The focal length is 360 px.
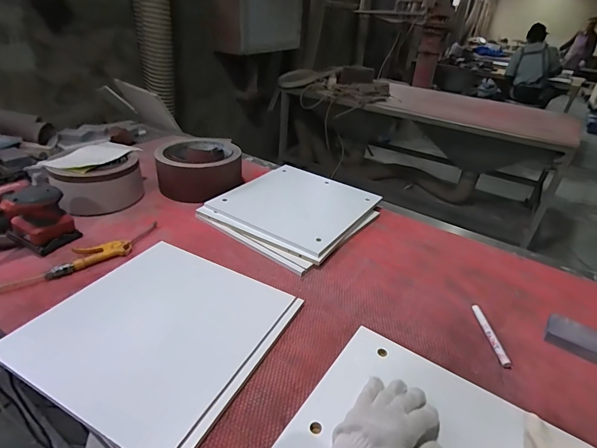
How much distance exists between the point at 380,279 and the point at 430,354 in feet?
0.675

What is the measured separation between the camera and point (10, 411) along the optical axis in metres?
1.251

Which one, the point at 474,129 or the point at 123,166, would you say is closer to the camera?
the point at 123,166

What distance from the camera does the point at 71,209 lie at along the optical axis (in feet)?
3.074

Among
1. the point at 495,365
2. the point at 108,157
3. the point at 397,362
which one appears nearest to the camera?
the point at 397,362

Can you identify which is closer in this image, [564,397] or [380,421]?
[380,421]

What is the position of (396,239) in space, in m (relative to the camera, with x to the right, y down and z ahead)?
(0.269, 0.042, 0.978)

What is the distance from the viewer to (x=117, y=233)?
3.158 ft

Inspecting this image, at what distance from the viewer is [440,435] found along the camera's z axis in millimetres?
443

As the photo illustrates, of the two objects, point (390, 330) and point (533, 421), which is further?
point (390, 330)

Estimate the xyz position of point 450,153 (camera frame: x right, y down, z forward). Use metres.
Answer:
(1.108, -0.514, 2.587)

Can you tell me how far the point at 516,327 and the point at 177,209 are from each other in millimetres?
882

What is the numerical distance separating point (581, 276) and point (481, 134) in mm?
1821

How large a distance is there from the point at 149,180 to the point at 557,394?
1.248 m

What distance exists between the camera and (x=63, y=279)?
30.54 inches

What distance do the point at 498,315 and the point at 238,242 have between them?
0.618 m

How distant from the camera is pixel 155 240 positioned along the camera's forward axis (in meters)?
0.919

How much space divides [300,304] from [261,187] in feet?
1.658

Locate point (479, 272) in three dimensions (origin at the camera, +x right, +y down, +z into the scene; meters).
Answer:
(0.443, 0.118, 0.872)

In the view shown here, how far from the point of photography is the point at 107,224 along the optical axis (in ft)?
3.182

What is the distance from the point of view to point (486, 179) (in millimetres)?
2528

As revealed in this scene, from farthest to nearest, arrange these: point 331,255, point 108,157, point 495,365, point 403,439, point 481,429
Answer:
point 108,157
point 331,255
point 495,365
point 481,429
point 403,439

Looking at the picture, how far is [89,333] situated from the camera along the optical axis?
2.756 feet
